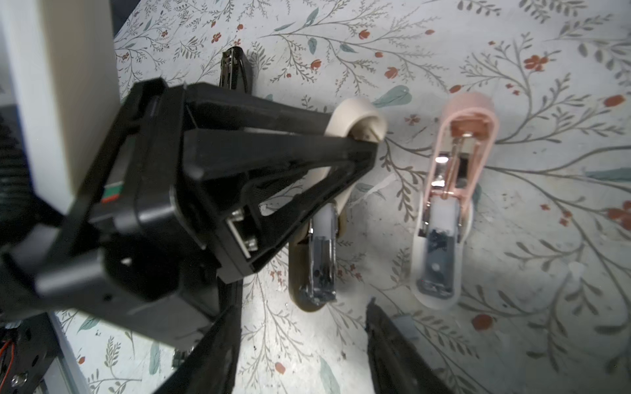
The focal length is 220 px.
1. Would a robot that picked up the staples and carried it to the black stapler at (235, 71) need to move it farther from the camera or closer to the camera?
(A) farther (B) closer
(A)
2. Should the gripper translate right or left in the image frame to decrease separation from the staples?
(A) right (B) left
(A)
3. Which way should someone move the pink stapler at (450, 190) so it appears centred left-to-right in the photo, with the camera unchanged?
(A) right (B) left
(B)
4. Across the image, toward the black stapler at (235, 71), which way does the staples need to go? Left or right?
(A) right (B) left
(B)
5. Tell me whether the black stapler at (235, 71) has to head closer to the camera or farther from the camera to reach the pink stapler at (450, 190).
(A) farther (B) closer
(B)
6. To reach the pink stapler at (450, 190), which vertical direction in the picture must the staples travel?
(A) down (B) up
(B)
7. Should the gripper go up or down in the frame to retreat from the black stapler at (235, 71)?
(A) down (B) up
(A)
